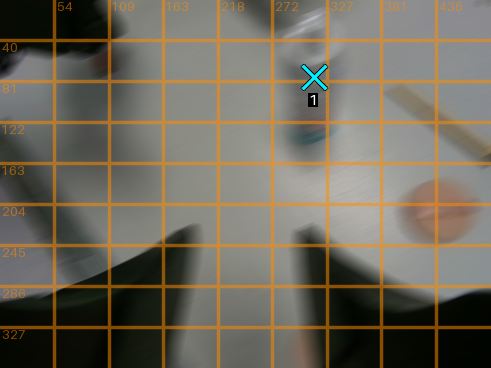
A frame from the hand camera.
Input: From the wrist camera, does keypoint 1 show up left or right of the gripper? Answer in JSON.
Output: {"estimate": "right"}
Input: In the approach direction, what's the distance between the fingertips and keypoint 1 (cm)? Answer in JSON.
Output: {"estimate_cm": 11.9}
